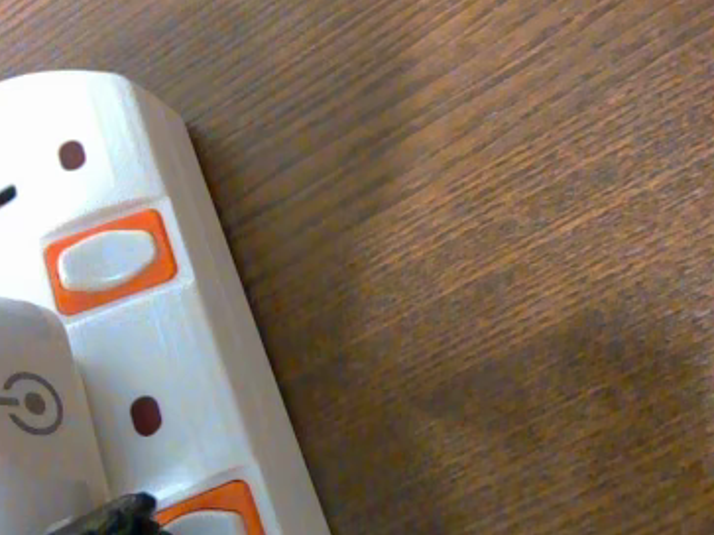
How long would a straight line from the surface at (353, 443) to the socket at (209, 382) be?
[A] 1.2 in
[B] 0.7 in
[A]
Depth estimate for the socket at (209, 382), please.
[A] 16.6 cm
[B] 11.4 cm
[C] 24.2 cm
[B]
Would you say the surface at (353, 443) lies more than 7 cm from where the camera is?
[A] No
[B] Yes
[B]
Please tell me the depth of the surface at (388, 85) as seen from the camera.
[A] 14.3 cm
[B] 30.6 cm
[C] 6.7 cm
[A]
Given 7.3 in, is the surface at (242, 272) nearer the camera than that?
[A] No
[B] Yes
[B]
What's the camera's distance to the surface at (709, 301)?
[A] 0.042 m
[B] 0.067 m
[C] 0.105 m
[C]
